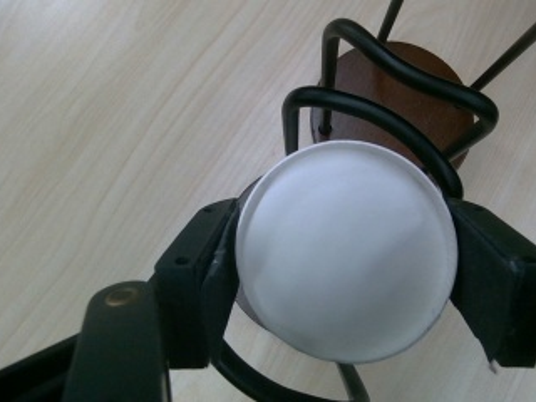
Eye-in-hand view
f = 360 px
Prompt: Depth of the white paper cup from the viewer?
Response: 8.4 centimetres

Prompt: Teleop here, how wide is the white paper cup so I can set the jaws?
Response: 5.1 centimetres

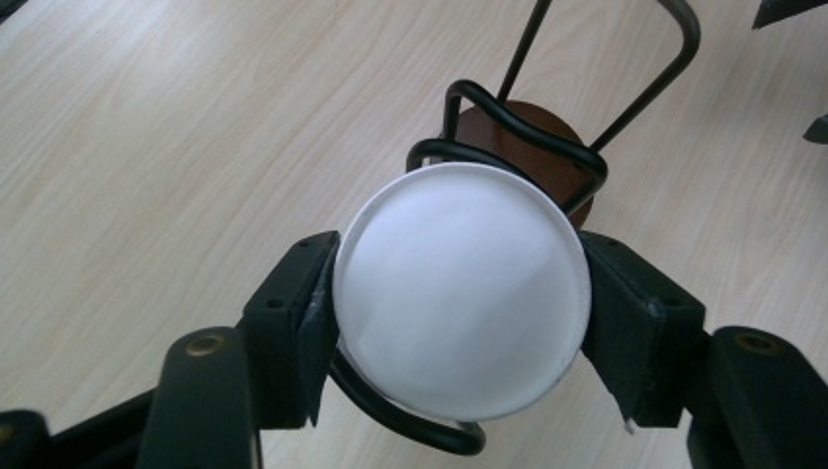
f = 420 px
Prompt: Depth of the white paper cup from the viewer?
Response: 8.5 centimetres

